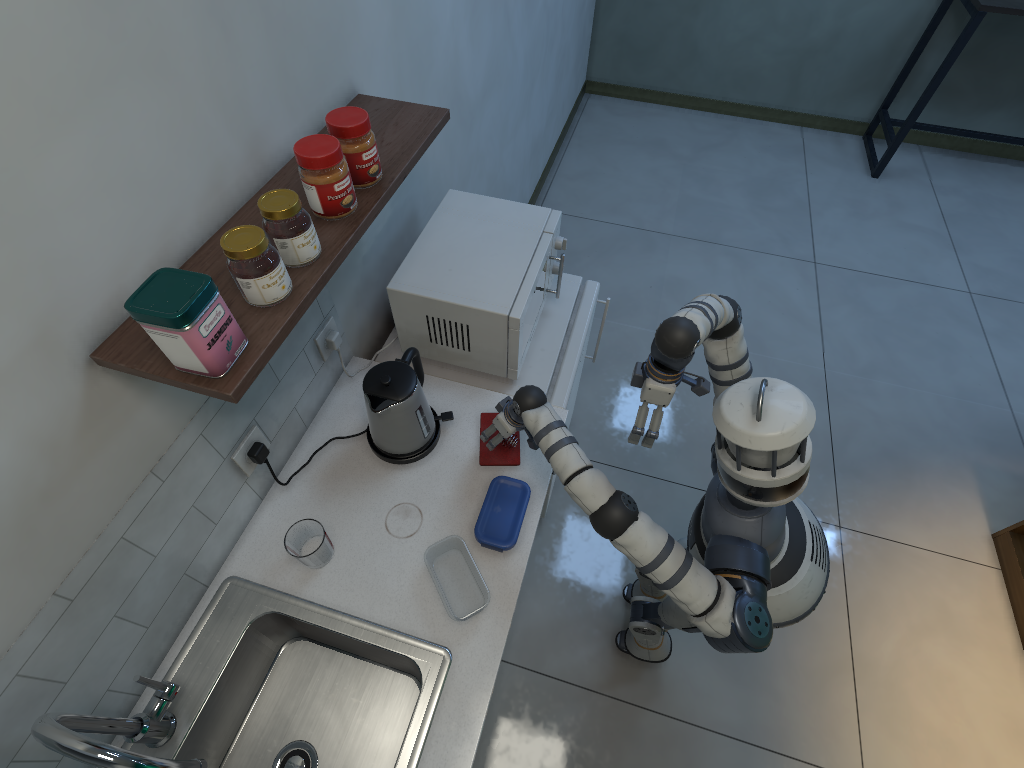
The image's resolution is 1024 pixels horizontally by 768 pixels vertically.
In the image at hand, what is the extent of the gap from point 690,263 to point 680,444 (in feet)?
4.24

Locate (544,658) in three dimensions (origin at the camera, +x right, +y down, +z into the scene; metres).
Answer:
(0.115, 0.973, 1.794)

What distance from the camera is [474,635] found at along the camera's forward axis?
3.303 ft

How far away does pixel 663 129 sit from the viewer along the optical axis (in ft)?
13.17

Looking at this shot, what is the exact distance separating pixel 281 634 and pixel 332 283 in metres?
0.81

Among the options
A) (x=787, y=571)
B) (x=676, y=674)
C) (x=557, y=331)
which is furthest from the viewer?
(x=676, y=674)

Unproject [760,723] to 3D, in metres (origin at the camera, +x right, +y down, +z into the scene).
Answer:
(0.831, 1.135, 1.693)

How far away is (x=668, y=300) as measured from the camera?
9.430ft

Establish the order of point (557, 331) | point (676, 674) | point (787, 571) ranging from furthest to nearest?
point (676, 674), point (557, 331), point (787, 571)

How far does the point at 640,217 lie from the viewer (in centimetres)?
332.8

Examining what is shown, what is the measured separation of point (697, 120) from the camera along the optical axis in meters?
4.11

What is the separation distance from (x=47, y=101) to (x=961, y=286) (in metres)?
4.01

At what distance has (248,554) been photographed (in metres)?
1.09

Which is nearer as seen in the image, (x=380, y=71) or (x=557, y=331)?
(x=380, y=71)

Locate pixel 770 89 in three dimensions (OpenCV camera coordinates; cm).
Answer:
(202.2, -230.3, 395.9)

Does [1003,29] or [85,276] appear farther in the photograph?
[1003,29]

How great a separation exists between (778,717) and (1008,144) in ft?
14.97

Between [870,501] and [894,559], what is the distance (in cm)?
24.6

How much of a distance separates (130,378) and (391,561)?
23.60 inches

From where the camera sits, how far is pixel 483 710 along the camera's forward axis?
3.061ft

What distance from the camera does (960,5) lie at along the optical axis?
3.30 meters

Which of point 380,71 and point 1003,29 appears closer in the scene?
point 380,71

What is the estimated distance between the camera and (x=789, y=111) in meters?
4.03
